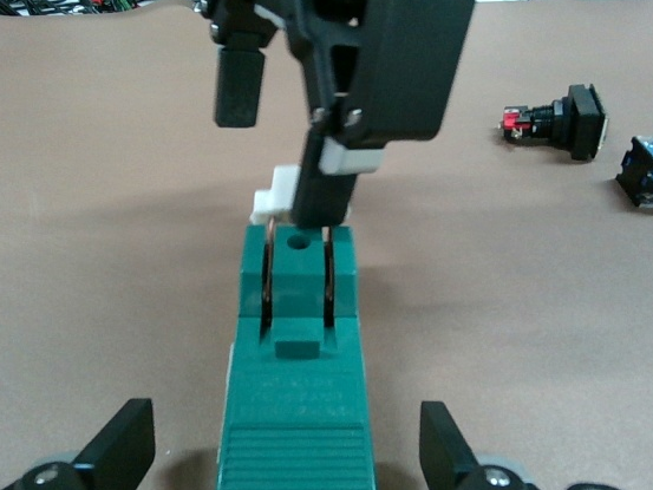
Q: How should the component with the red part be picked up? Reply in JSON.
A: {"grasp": "hold it by its black body", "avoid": "pressing on the red part or the metal contacts", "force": "gentle"}
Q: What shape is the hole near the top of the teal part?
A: Round
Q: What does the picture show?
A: A black mechanical arm meets a teal ridged part above a plain brownish surface, with two small black components at the right and black gripper fingers at the bottom.
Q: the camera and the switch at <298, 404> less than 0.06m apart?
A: no
